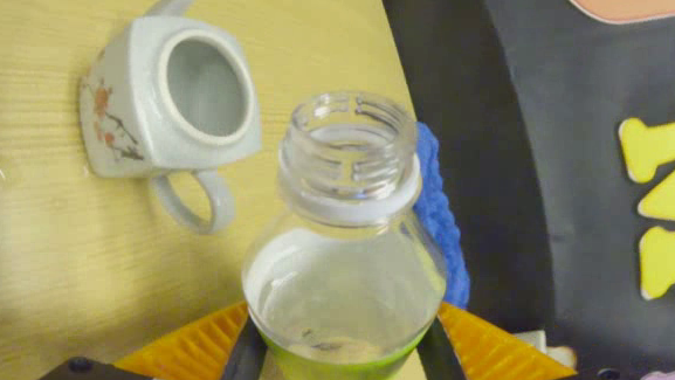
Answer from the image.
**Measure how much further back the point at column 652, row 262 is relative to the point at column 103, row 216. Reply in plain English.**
The point at column 652, row 262 is farther by 0.331 m.

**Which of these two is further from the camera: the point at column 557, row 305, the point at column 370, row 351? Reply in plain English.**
The point at column 557, row 305.

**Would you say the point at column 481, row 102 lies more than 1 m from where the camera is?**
no

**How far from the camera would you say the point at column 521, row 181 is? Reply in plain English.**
About 0.609 m.

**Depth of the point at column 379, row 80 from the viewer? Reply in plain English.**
It's about 0.567 m away.

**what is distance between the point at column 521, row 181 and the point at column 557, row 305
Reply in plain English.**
The distance is about 0.273 m.

